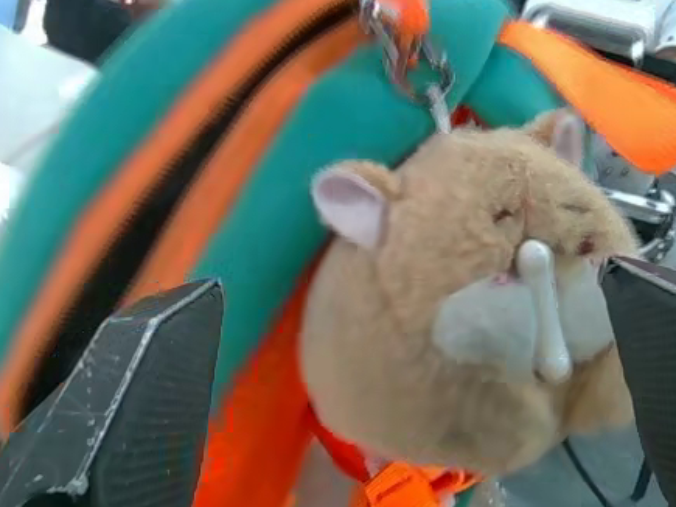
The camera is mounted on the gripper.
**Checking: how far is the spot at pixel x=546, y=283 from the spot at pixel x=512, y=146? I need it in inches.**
Approx. 1.2 inches

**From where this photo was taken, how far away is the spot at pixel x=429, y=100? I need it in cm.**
Approx. 15.5 centimeters

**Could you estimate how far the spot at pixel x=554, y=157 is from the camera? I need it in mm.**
Approx. 134 millimeters

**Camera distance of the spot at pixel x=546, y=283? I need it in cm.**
Approx. 11.8 centimeters

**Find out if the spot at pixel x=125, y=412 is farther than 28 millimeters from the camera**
Yes

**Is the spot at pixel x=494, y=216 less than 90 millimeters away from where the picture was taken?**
No

